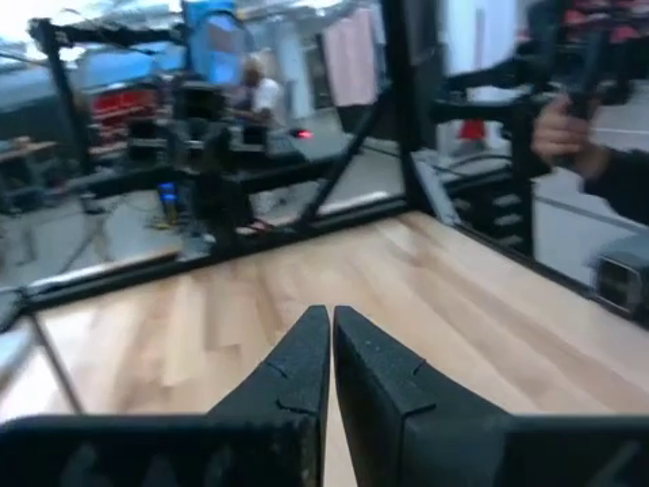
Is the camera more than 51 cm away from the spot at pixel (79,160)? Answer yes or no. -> Yes.
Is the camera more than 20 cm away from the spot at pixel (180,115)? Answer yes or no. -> Yes.
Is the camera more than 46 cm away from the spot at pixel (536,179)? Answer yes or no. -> Yes.
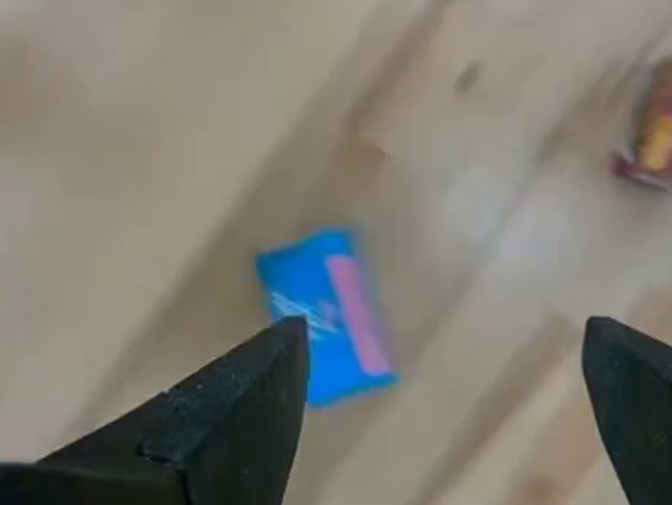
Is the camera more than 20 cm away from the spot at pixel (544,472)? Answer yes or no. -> Yes.
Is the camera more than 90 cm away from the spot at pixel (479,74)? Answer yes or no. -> No.
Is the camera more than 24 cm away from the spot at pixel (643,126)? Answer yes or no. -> Yes.
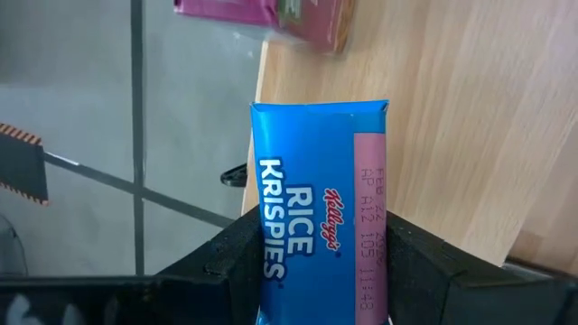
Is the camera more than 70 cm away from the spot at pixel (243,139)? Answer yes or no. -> Yes.
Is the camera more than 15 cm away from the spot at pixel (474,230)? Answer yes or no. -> Yes.
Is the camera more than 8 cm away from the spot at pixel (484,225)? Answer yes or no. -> Yes.
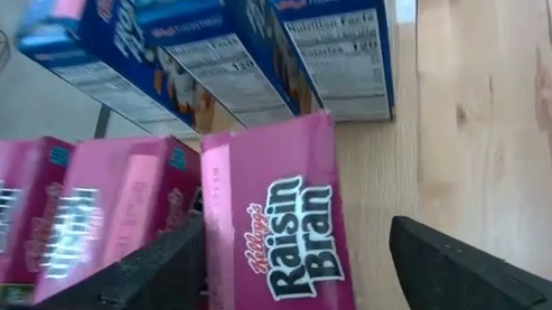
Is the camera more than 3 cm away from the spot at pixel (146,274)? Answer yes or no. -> Yes.
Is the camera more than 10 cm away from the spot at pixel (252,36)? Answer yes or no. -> Yes.
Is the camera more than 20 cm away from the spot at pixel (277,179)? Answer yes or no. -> No.
